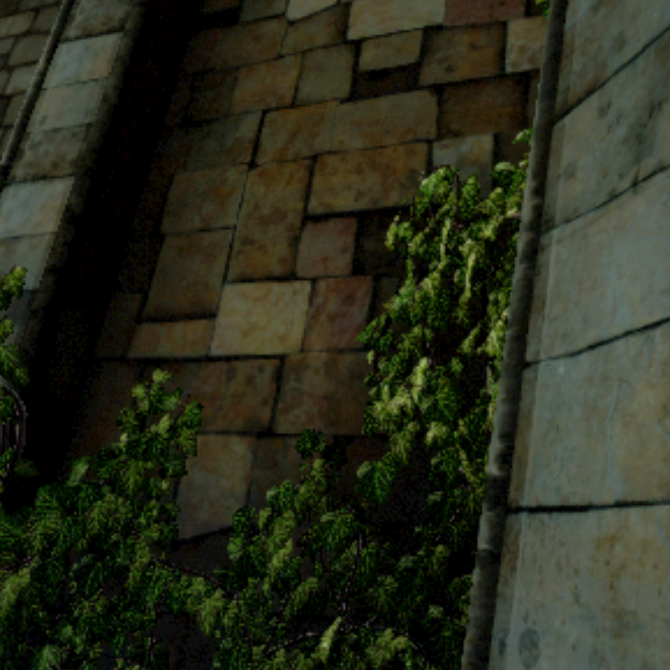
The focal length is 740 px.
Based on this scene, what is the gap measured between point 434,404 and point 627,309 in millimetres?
1718

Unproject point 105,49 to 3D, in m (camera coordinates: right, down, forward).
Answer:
(-1.51, -1.95, 5.10)

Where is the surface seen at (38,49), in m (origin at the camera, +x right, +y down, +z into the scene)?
(-2.41, -2.41, 6.38)

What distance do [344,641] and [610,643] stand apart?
1.90 meters

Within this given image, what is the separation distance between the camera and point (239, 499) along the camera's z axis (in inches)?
160

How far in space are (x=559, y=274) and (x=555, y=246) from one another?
0.11m

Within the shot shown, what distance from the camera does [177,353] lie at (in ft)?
15.1

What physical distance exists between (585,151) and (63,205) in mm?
3546

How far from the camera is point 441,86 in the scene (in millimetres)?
4421

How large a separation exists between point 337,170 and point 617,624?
3506mm

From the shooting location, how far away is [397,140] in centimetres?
443

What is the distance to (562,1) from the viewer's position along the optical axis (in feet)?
7.96

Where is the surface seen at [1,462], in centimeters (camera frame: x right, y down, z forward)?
(-153, 55, 398)

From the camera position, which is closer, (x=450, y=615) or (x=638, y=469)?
(x=638, y=469)

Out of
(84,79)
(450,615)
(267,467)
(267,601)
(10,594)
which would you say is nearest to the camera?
(450,615)

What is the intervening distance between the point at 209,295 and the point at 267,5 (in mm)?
2349

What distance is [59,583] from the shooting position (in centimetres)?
381

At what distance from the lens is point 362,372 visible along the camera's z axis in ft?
13.1

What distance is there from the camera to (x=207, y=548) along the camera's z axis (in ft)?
13.3

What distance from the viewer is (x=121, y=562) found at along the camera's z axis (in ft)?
12.2

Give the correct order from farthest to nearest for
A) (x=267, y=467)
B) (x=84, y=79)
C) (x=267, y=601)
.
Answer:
(x=84, y=79) > (x=267, y=467) > (x=267, y=601)

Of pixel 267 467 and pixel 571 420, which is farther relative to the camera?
pixel 267 467

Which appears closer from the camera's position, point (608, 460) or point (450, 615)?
point (608, 460)
